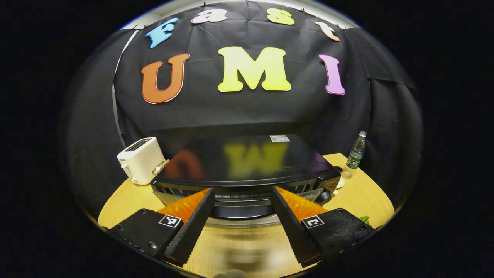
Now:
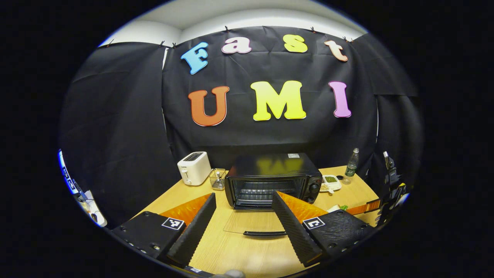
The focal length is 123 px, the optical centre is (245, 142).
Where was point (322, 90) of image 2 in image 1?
[311, 61]
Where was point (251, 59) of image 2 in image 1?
[223, 26]
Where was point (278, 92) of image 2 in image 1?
[254, 58]
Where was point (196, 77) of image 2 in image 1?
[155, 50]
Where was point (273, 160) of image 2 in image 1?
[247, 145]
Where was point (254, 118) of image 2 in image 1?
[220, 88]
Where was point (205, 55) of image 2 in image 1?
[171, 28]
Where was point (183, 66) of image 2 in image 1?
[145, 43]
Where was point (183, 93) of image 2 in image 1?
[137, 68]
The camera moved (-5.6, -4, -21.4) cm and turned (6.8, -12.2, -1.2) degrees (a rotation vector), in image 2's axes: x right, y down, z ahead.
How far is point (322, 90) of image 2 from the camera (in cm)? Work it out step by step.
Same point in image 1: (311, 61)
Lens distortion: too large to triangulate
Estimated depth ≈ 64.4 cm
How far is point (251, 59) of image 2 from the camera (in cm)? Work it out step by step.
Same point in image 1: (223, 26)
Lens distortion: too large to triangulate
Estimated depth ≈ 65.9 cm
